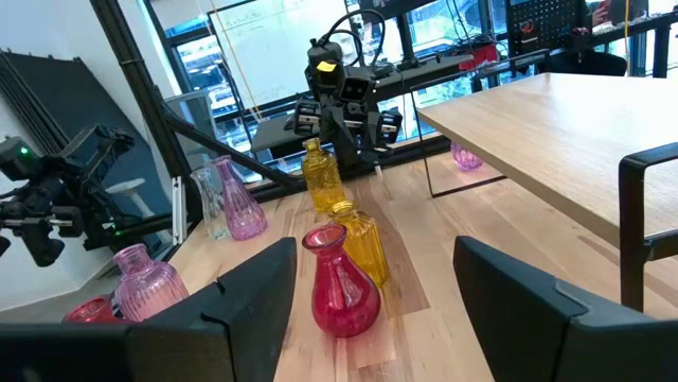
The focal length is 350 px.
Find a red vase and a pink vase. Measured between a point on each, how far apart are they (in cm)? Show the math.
Red vase: pixel (346, 300), depth: about 31.4 cm
Pink vase: pixel (152, 290), depth: about 33.9 cm
Difference across the image: about 19.3 cm
Depth difference = 33.9 - 31.4 = 2.5 cm
Straight-line distance = sqrt(difference across the image^2 + depth difference^2) = sqrt(19.3^2 + 2.5^2) = 19.5 cm
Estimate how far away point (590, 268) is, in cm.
32.9
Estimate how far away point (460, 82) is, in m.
1.163
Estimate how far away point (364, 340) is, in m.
0.324
